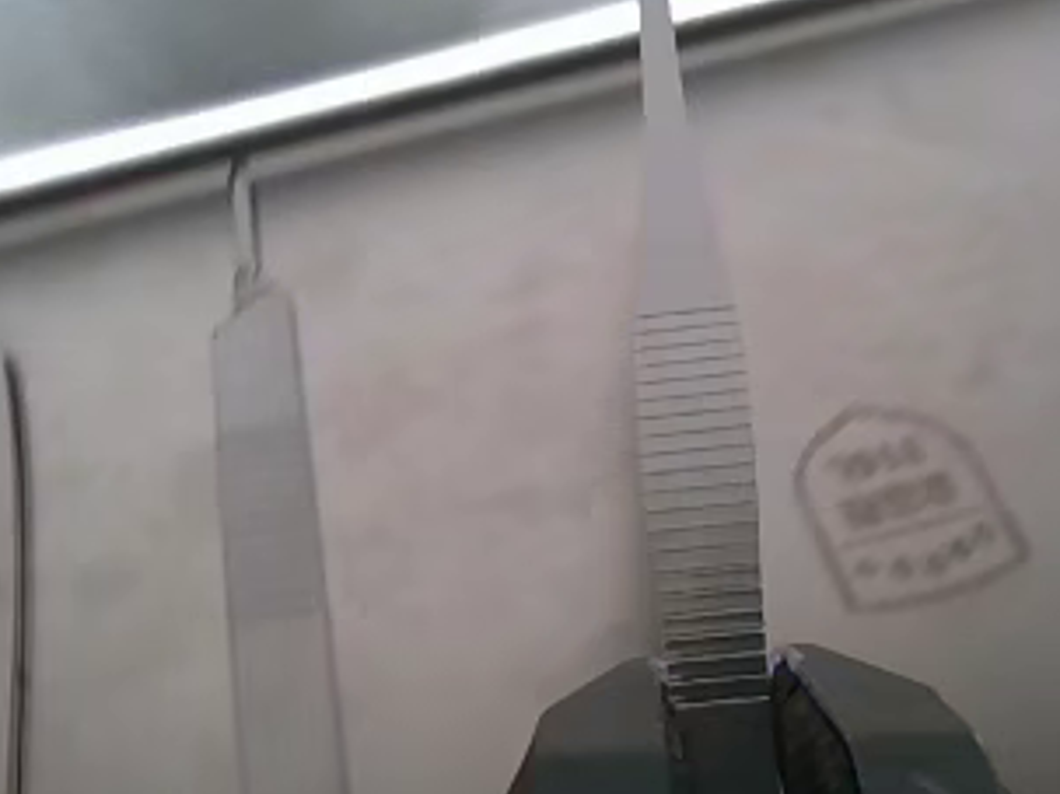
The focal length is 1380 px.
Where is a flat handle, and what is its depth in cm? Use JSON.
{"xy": [285, 634], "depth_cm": 13.2}
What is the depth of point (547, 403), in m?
0.142
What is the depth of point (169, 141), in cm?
16.0
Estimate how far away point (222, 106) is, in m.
0.160
